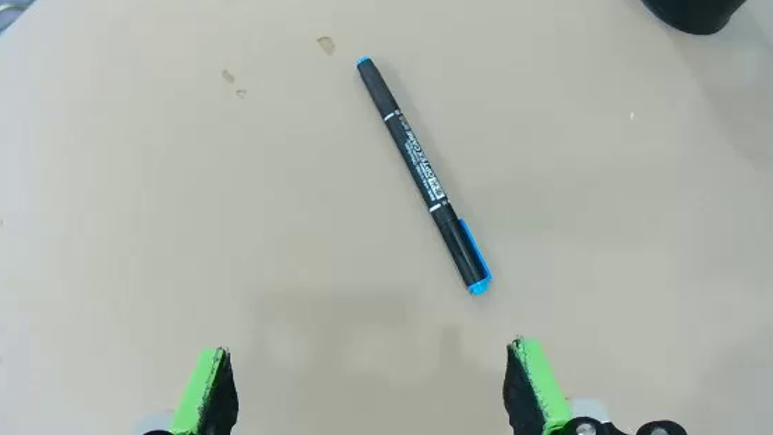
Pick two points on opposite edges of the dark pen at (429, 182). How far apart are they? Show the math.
True span ≈ 13.2 cm
Edges: (366, 57), (484, 291)
Span in the image = √((484 - 366)² + (291 - 57)²) = 262 px
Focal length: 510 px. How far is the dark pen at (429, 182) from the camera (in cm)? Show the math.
Distance from the camera = focal length · true span / span in the image = 510 · 13.2 / 262 = 25.7 cm
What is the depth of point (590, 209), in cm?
23.6
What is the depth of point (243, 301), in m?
0.257
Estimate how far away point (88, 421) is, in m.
0.264
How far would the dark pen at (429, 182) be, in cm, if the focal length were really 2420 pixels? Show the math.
Distance from the camera = focal length · true span / span in the image = 2420 · 13.2 / 262 = 121.9 cm
